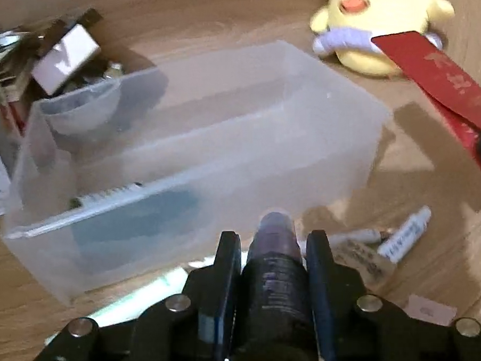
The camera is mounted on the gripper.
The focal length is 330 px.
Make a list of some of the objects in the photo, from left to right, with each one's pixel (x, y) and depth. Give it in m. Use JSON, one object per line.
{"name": "small white box", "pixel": [74, 49], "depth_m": 0.271}
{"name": "clear plastic bin", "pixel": [135, 173], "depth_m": 0.282}
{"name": "small white tube", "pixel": [396, 247], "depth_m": 0.205}

